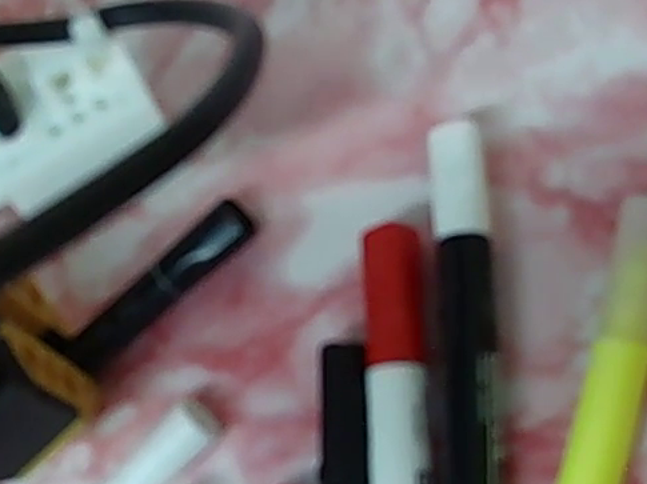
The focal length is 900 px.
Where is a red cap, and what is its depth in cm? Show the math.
Location: (391, 251)
Edge pixels: (391, 223), (396, 360)
Apparent size = sqrt((396 - 391)^2 + (360 - 223)^2) = 137 px
Actual size ≈ 3.6 cm
Depth = focal length * actual size / apparent size = 900 * 3.6 / 137 = 23.6 cm
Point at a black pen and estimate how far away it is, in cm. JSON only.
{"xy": [468, 460], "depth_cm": 20.2}
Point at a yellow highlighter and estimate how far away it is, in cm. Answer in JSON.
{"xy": [611, 403], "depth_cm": 18.6}
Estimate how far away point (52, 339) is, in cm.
29.3
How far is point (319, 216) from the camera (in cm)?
26.5
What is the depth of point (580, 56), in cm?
22.8
